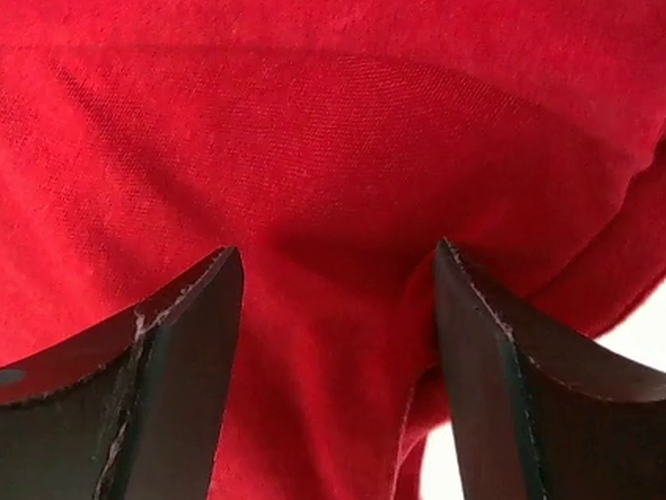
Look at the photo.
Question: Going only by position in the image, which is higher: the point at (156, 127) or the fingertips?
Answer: the point at (156, 127)

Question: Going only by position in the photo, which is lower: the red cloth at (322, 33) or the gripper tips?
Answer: the gripper tips

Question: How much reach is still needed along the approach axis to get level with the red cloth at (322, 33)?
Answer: 0.026 m

